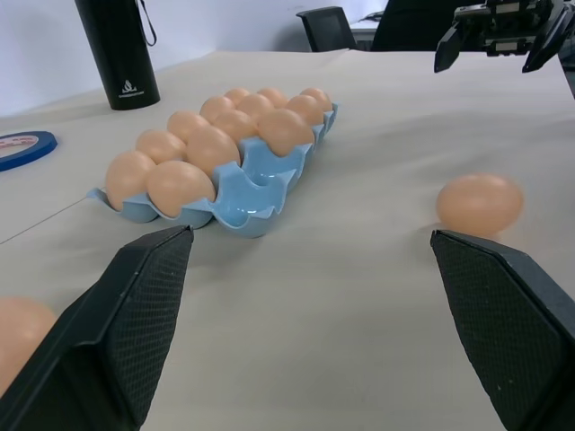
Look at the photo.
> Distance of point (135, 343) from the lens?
2.6 in
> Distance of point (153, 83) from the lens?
21.8 in
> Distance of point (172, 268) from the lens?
3.4 in
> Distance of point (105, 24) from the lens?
18.7 in
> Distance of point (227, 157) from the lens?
10.4 in
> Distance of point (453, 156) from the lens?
12.1 in
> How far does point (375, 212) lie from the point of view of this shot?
9.8 in
